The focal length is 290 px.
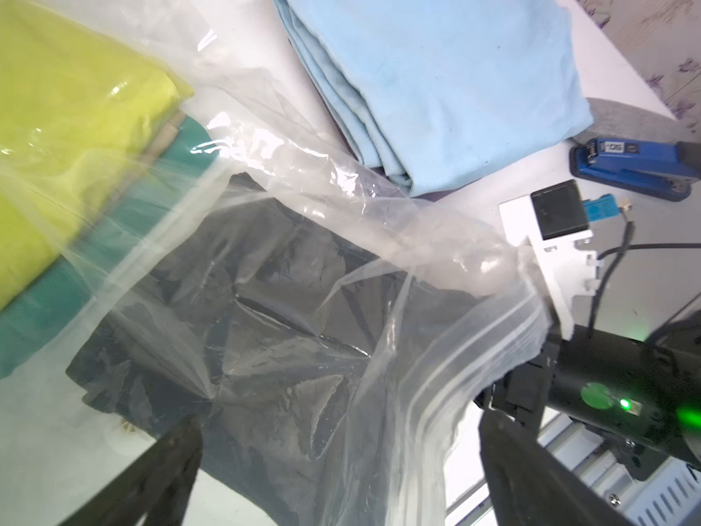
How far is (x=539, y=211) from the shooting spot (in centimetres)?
19.5

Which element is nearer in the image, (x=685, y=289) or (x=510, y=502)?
(x=510, y=502)

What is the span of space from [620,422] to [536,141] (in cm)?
24.9

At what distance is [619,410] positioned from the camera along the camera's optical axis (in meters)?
0.174

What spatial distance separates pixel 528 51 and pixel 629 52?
31.1cm

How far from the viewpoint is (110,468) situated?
0.244 metres

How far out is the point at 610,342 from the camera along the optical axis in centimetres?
18.6

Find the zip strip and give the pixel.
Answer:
(467,364)

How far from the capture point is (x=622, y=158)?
34.2cm

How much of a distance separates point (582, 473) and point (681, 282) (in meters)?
0.248

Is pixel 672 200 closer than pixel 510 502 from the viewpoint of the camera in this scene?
No

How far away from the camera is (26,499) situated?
233mm

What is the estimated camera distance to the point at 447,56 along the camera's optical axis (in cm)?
30.9

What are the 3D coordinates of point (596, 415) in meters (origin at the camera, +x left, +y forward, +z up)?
(-0.146, 0.179, -0.085)

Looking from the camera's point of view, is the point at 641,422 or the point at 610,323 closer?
the point at 641,422

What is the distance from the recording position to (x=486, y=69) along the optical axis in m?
0.315

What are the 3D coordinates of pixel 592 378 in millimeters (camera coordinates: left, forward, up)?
(-142, 177, -64)

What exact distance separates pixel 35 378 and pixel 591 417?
425 mm
